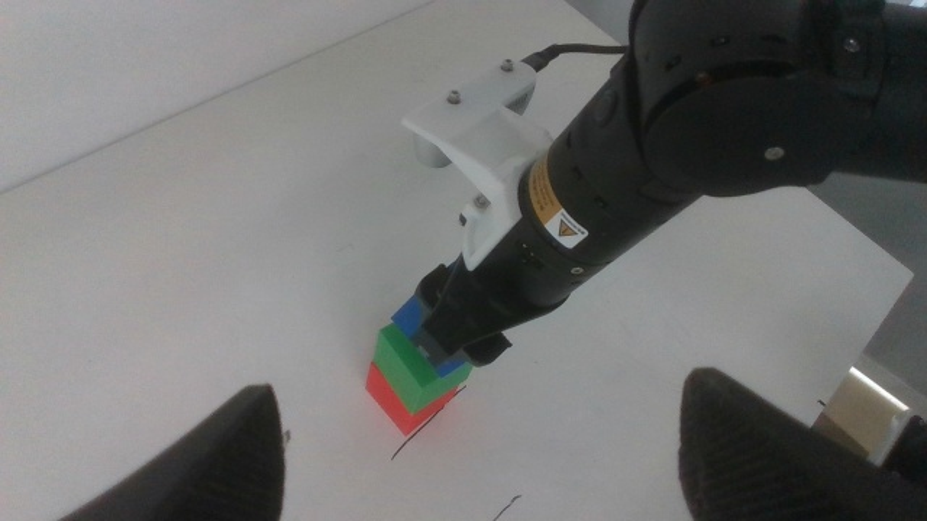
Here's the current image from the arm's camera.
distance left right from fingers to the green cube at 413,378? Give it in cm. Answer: Compared with the fingertips, the green cube at 413,378 sits off to the side by 4 cm to the left.
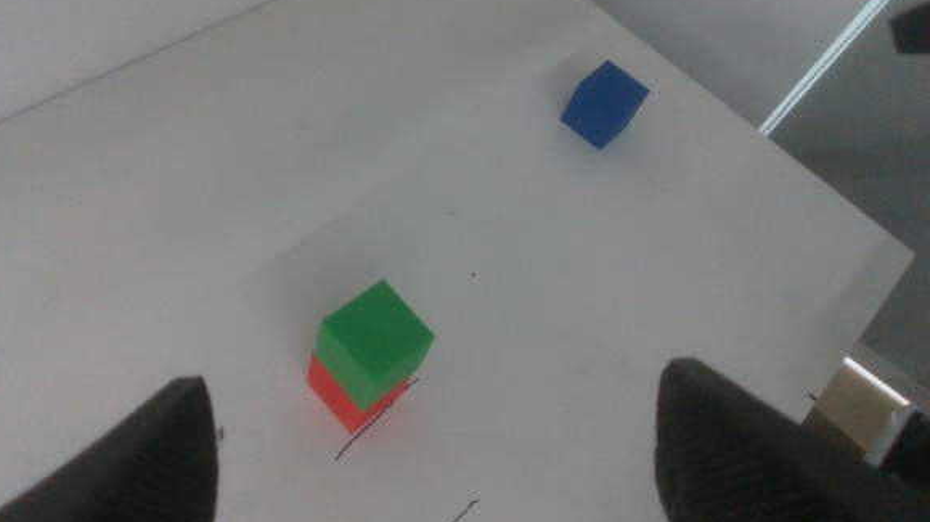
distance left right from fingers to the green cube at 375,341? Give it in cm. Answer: Compared with the fingertips, the green cube at 375,341 sits off to the side by 3 cm to the left.
